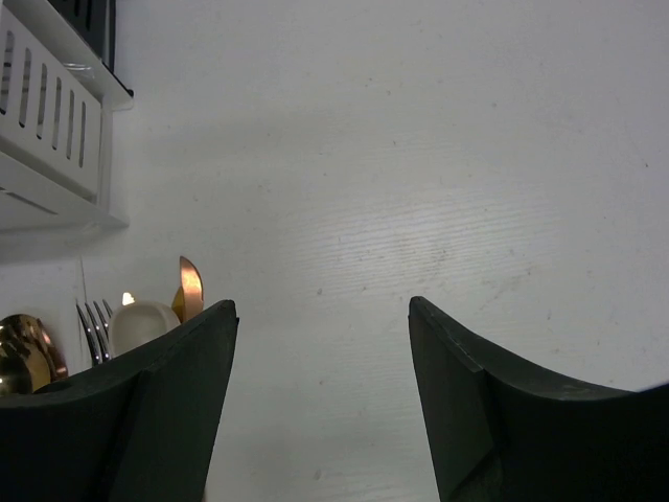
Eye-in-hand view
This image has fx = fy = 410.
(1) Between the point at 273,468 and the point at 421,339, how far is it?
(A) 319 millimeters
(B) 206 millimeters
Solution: (B) 206 millimeters
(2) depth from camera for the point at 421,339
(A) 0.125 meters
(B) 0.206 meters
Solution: (A) 0.125 meters
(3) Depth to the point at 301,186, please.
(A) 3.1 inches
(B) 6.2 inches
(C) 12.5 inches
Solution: (C) 12.5 inches
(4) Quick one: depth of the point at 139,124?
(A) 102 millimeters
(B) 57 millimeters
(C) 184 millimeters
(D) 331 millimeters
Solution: (D) 331 millimeters
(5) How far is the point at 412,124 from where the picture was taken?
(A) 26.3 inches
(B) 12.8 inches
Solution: (B) 12.8 inches
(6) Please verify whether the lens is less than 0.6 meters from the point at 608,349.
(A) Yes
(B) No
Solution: (A) Yes
